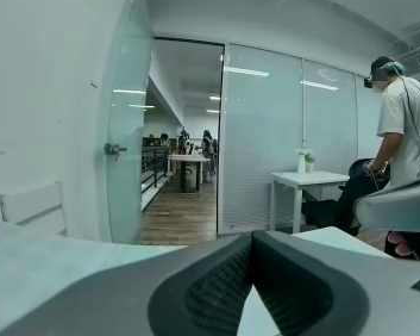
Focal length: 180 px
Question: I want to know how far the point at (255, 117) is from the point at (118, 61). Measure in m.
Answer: roughly 1.465 m

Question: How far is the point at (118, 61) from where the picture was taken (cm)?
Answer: roughly 115.1 cm

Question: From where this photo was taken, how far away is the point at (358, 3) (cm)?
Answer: roughly 142.0 cm

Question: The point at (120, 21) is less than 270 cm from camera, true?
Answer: yes

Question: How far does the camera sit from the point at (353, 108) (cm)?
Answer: roughly 210.4 cm

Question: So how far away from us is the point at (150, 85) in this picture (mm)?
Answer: roughly 2940 mm

